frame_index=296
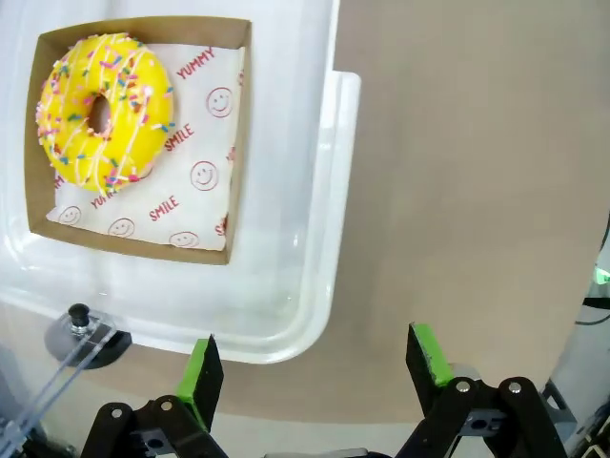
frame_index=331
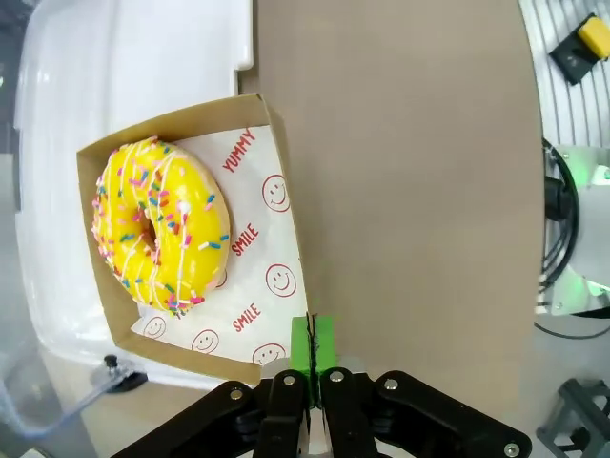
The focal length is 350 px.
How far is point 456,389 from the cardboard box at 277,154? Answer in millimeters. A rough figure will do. 282 millimetres
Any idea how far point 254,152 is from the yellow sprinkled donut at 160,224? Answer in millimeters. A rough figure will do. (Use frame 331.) 54 millimetres
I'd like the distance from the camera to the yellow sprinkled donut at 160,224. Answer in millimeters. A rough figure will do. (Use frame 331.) 146 millimetres
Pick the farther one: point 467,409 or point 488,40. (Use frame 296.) point 488,40
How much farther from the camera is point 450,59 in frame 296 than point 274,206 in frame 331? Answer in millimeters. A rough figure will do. 30 millimetres
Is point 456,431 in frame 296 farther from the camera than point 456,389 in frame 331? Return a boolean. false
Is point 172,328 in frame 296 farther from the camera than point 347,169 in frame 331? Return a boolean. false
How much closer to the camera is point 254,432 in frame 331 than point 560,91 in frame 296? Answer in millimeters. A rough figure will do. 99 millimetres
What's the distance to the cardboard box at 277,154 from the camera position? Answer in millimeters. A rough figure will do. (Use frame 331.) 151 millimetres
